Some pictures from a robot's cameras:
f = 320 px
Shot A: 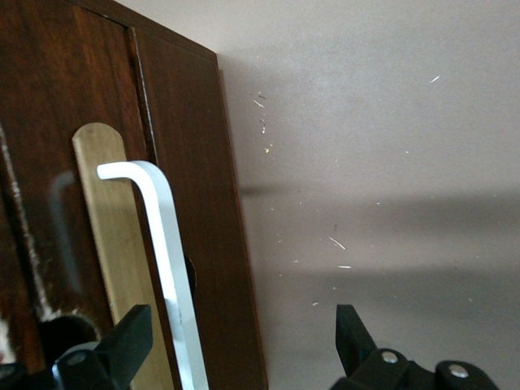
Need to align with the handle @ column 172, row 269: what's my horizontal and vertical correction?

0.033 metres left; 0.029 metres up

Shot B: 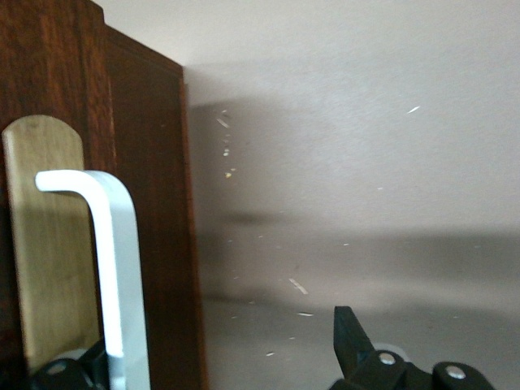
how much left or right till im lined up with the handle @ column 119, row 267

0.038 metres left

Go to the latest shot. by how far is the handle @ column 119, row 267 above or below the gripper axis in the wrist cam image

0.044 metres up

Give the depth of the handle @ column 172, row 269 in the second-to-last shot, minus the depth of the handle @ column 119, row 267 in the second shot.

0.046 metres

